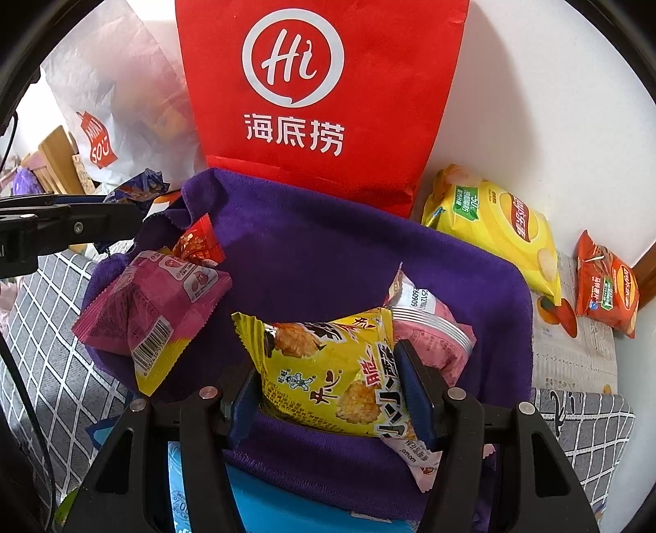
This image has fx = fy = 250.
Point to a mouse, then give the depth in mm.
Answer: This image doesn't seem to have a mouse in it.
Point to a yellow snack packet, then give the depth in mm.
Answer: x=332, y=369, 86mm
